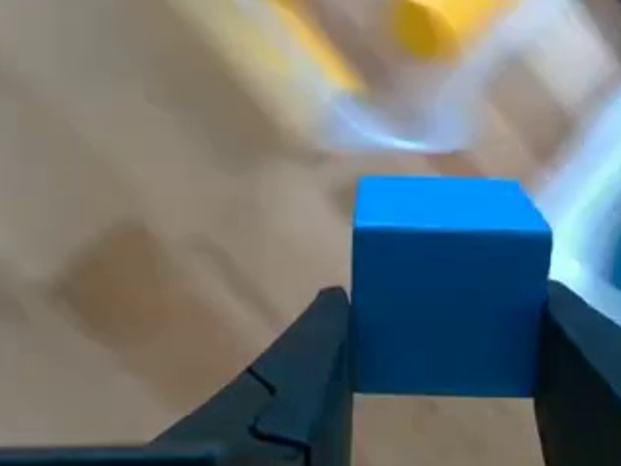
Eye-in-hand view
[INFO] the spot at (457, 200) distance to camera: 0.106 meters
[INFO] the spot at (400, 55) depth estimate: 0.255 meters
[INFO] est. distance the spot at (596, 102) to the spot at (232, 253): 0.188 meters
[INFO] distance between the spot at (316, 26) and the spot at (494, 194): 0.154 meters
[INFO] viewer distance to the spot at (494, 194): 0.110 meters
